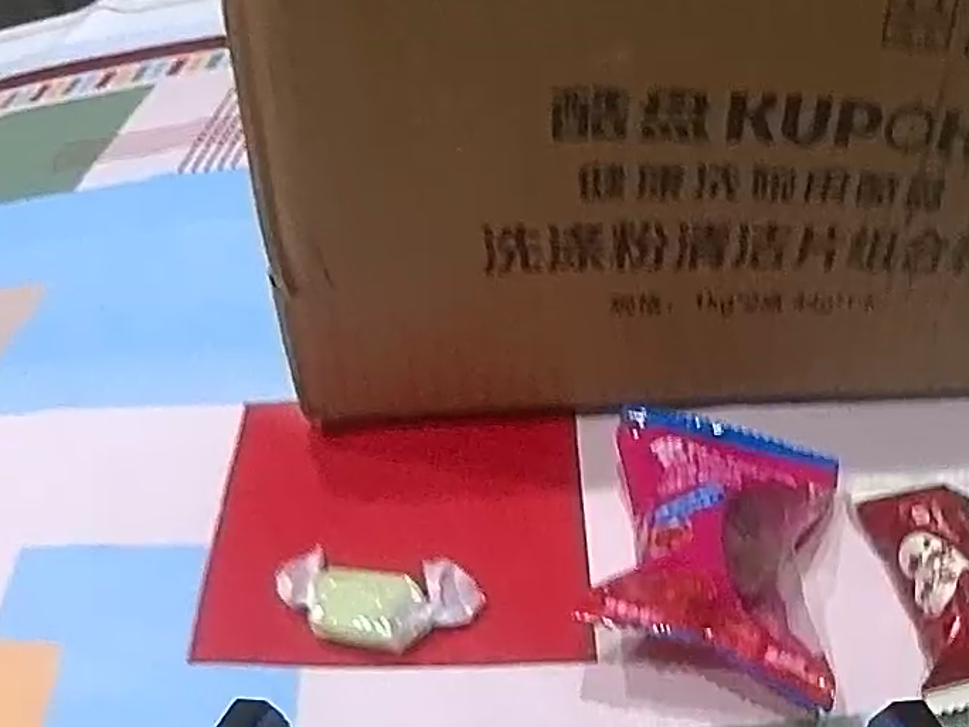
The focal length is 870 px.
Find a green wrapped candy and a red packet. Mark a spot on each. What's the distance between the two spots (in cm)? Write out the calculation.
Green wrapped candy: at (376, 601), depth ≈ 19.0 cm
Red packet: at (942, 587), depth ≈ 18.6 cm
Difference in the image plane ≈ 12.9 cm
Depth difference = 19.0 − 18.6 = 0.4 cm
Total distance = √(difference in the image plane² + depth difference²) = √(12.9² + 0.4²) = 12.9 cm
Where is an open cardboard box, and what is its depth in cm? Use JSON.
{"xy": [687, 112], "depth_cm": 17.2}
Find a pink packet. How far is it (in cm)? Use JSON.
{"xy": [723, 559], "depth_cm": 17.4}
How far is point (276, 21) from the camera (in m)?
0.15
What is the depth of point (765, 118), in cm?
17.4
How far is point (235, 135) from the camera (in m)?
0.36
